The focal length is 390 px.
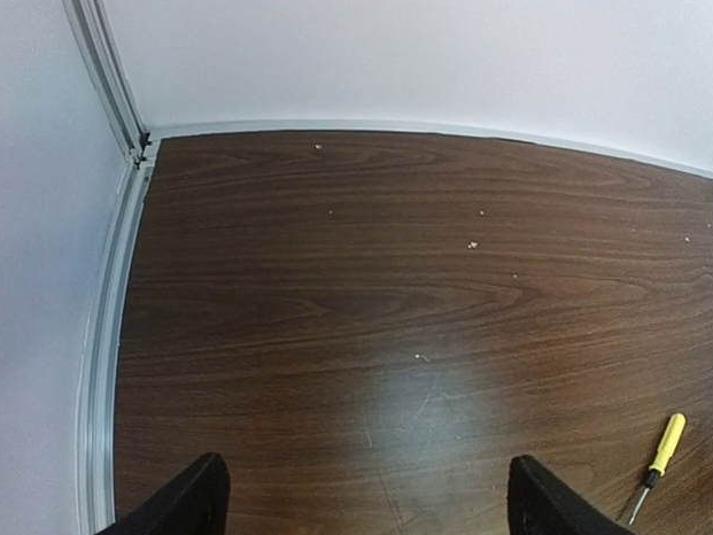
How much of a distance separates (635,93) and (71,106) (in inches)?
29.42

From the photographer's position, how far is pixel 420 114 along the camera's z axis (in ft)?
1.61

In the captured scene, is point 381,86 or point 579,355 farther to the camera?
point 381,86

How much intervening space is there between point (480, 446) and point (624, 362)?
0.20 metres

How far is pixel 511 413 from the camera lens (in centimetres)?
31.7

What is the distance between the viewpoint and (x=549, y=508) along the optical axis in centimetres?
6.4

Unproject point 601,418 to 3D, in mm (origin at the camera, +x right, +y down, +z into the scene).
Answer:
(250, 153, 320)

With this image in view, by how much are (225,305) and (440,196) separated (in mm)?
260

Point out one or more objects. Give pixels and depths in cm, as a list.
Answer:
- screwdriver [661, 455]: 28.9 cm

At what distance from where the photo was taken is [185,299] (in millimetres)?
338

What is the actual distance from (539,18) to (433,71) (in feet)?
0.50

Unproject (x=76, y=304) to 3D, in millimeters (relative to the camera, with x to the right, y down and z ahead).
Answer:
(-289, 36, 326)

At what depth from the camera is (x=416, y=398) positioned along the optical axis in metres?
0.32

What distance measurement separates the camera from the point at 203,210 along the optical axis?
1.269 ft

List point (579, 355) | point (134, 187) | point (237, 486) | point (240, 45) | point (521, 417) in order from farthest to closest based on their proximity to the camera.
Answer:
point (134, 187)
point (240, 45)
point (579, 355)
point (521, 417)
point (237, 486)

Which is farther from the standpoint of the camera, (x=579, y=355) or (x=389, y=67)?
(x=389, y=67)

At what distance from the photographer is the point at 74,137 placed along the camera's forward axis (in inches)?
12.53

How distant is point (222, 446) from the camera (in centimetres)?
28.0
